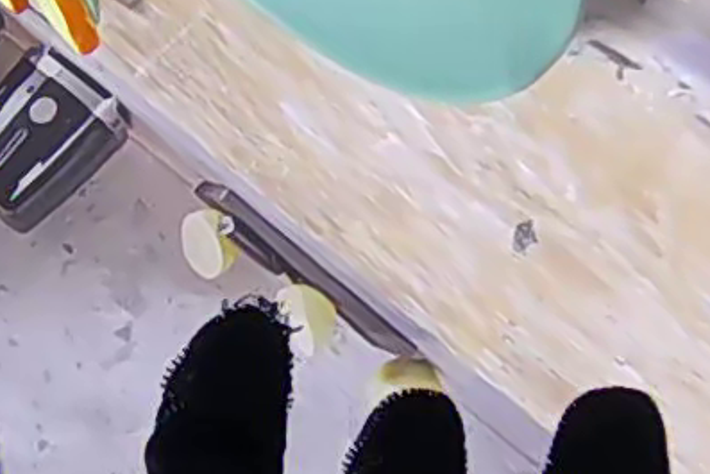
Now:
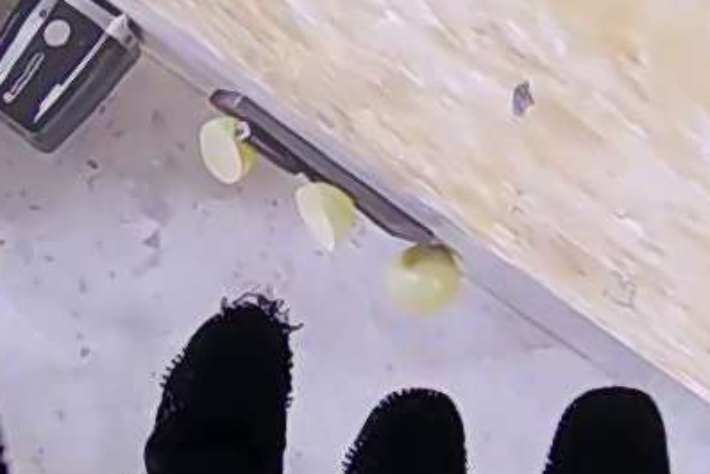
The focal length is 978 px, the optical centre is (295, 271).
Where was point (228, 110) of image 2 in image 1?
[213, 202]
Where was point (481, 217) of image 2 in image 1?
[469, 339]
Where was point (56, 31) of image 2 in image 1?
[42, 108]
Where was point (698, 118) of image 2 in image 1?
out of view
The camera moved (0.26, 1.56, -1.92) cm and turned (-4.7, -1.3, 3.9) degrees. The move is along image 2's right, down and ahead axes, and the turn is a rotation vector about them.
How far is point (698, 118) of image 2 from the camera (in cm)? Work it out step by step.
Match in image 1: out of view, so can't triangulate
Depth: about 25.3 cm
